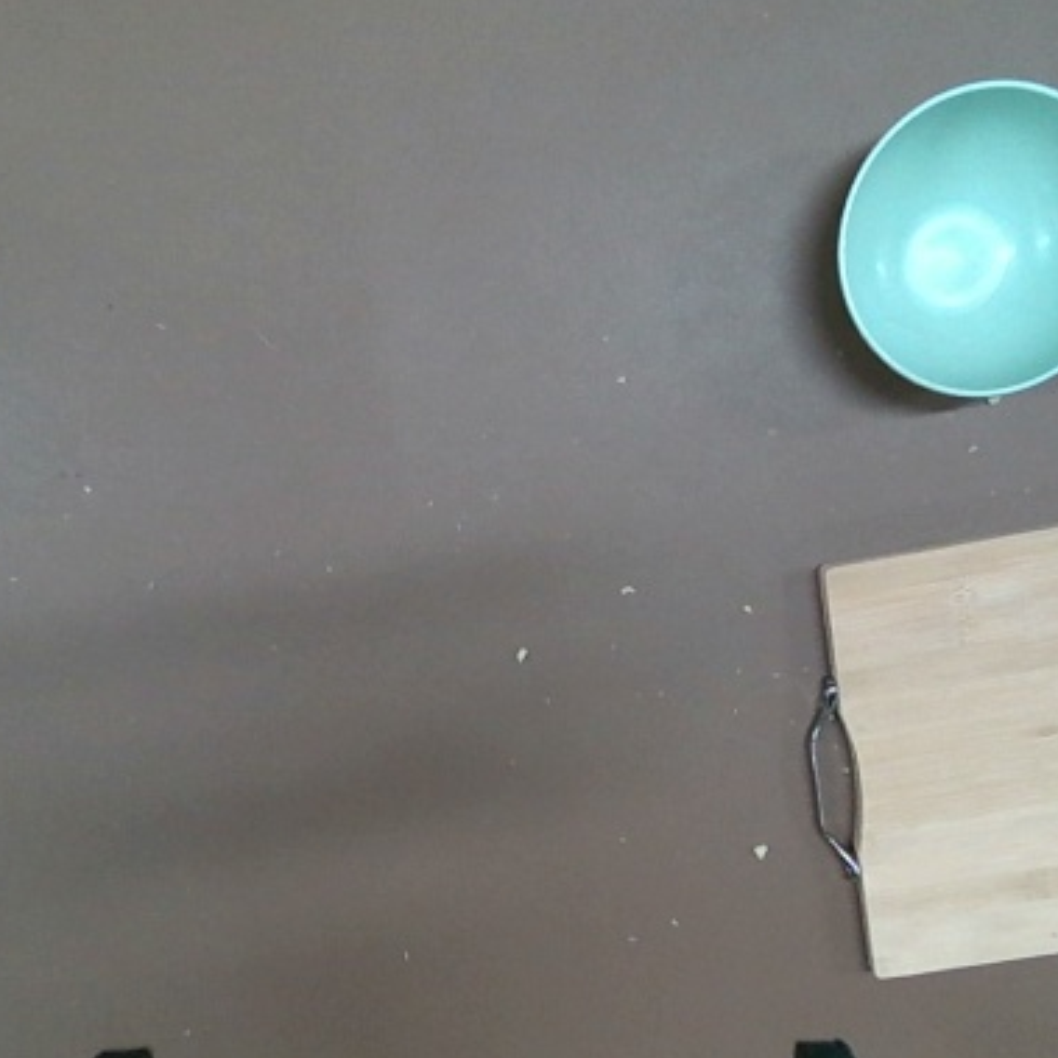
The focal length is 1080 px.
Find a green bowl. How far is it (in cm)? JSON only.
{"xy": [986, 247], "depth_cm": 51.7}
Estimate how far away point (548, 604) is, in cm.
57.7
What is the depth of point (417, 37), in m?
0.52
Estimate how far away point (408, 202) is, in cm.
53.4
